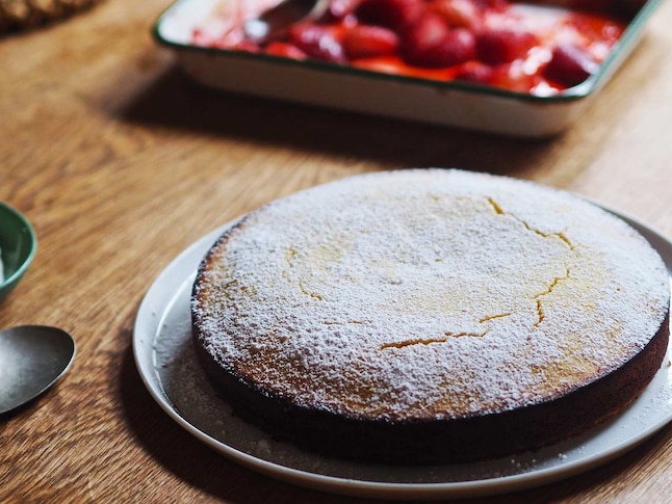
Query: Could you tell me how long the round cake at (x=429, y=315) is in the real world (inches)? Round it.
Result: 8 inches
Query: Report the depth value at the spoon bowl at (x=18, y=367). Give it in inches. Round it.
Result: 24 inches
